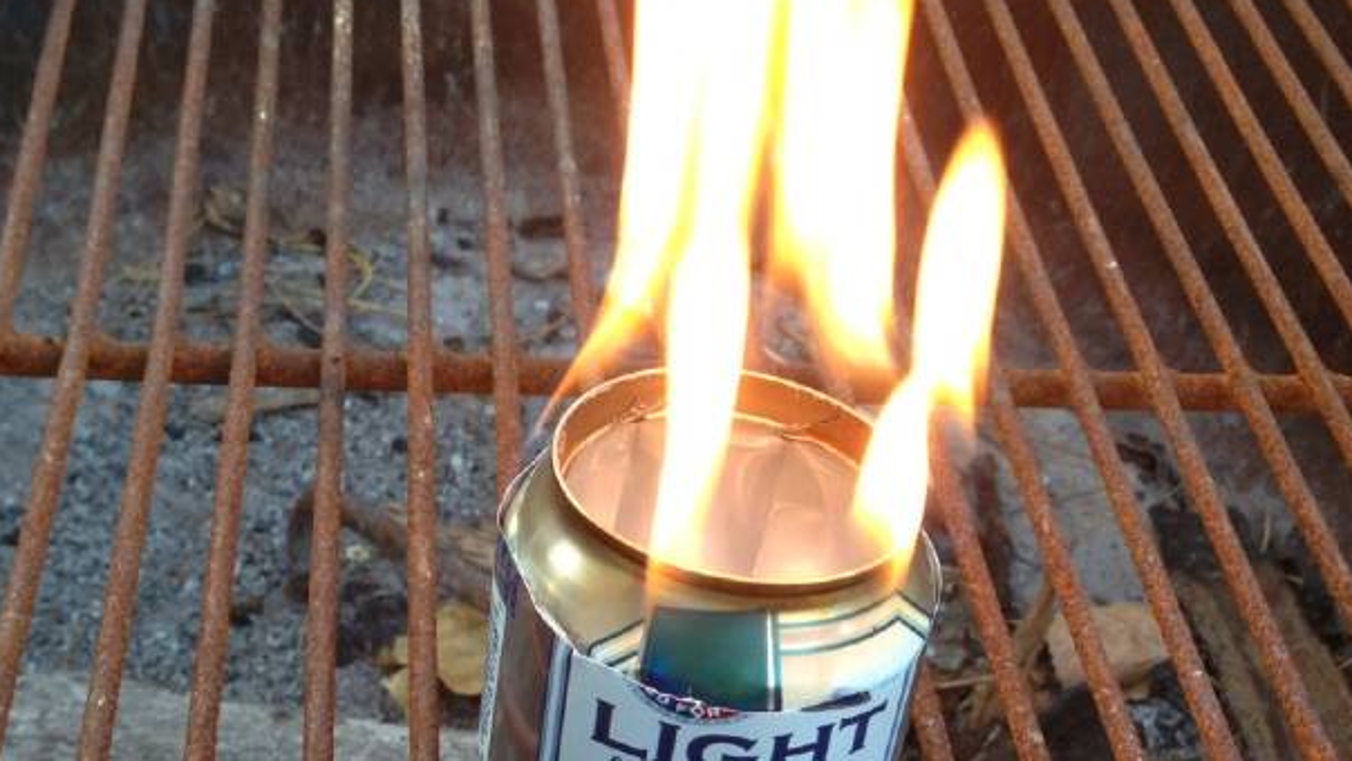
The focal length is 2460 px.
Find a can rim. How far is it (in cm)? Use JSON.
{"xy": [753, 404], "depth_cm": 37.2}
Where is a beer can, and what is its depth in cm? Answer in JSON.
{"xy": [695, 686], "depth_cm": 32.7}
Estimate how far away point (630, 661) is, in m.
0.330
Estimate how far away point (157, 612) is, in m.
0.550
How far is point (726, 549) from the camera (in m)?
0.369
